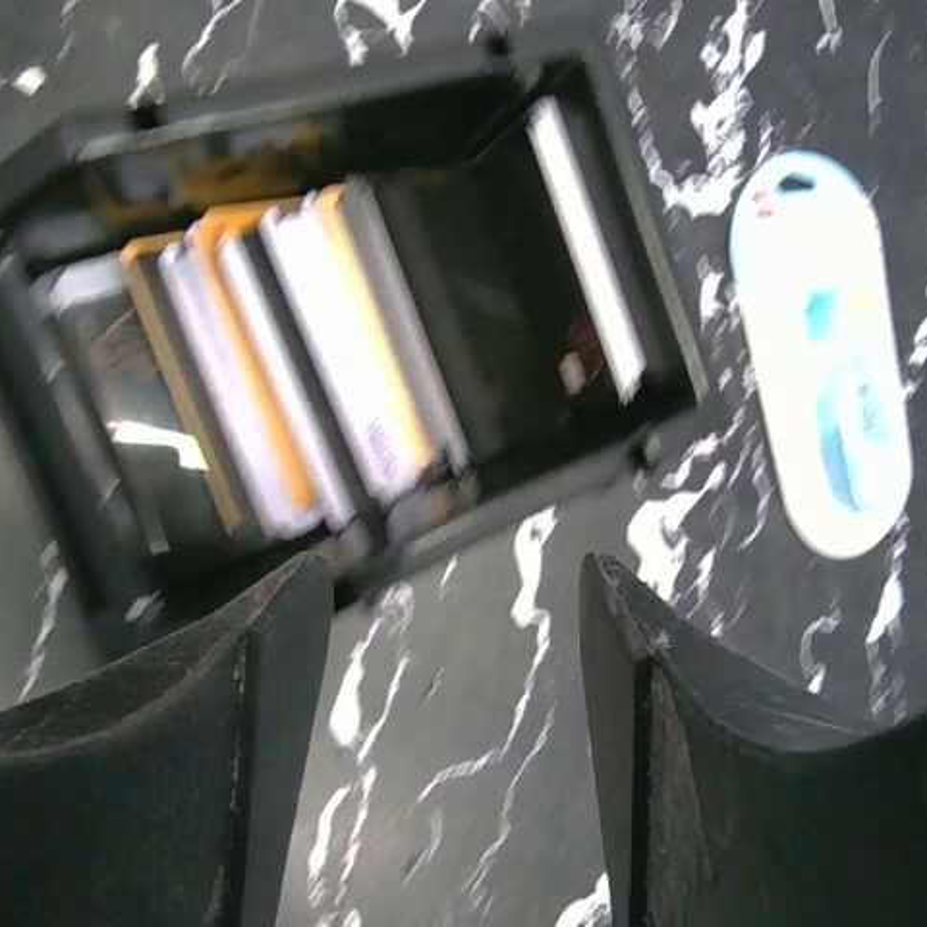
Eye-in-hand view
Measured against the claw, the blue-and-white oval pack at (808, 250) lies right.
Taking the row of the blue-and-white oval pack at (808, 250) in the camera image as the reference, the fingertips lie below it.
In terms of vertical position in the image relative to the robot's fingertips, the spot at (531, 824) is further down.
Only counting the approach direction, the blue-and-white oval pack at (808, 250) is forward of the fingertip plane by 21 cm.
